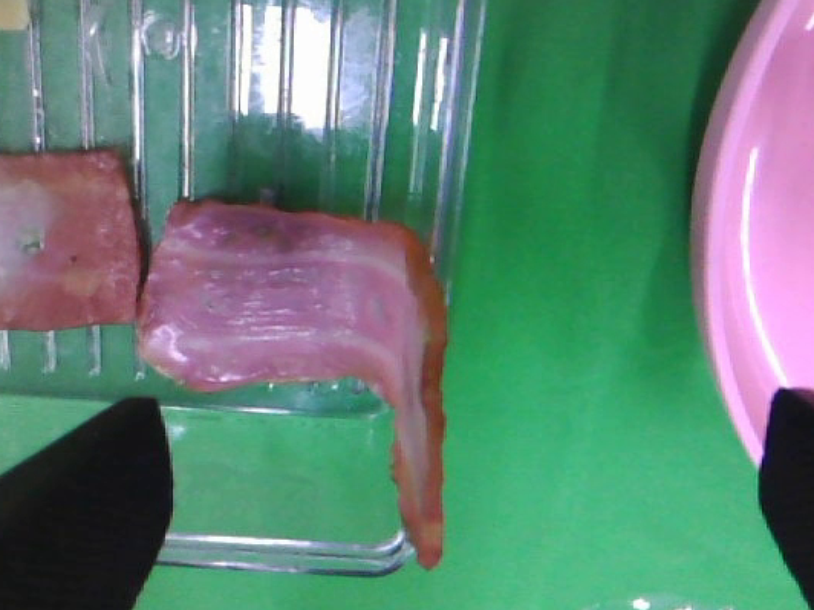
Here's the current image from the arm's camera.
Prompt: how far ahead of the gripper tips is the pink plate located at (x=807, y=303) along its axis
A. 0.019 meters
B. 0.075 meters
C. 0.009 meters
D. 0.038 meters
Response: B. 0.075 meters

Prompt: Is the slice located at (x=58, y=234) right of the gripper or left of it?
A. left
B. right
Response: A. left

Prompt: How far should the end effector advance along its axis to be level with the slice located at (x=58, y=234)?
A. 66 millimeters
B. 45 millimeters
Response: A. 66 millimeters

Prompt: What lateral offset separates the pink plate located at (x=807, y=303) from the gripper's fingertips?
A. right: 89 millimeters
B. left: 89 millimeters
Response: A. right: 89 millimeters

